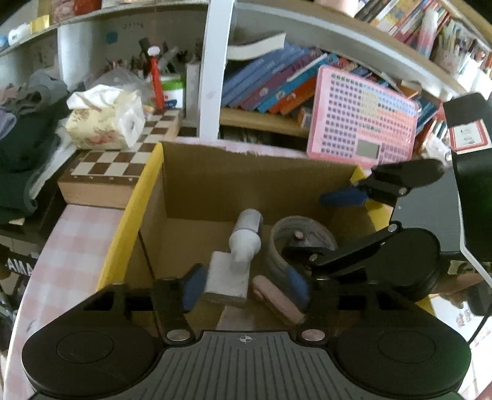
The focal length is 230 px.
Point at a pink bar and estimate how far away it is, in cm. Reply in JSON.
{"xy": [278, 300], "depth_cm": 22.1}
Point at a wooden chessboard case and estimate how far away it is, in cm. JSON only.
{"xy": [120, 166], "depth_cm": 29.6}
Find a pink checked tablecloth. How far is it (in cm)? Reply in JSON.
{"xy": [71, 246], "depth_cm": 24.3}
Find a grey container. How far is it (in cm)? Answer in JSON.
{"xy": [306, 232], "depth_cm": 27.4}
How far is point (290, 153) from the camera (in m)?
0.48
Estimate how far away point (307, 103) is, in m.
0.50
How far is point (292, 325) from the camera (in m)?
0.21
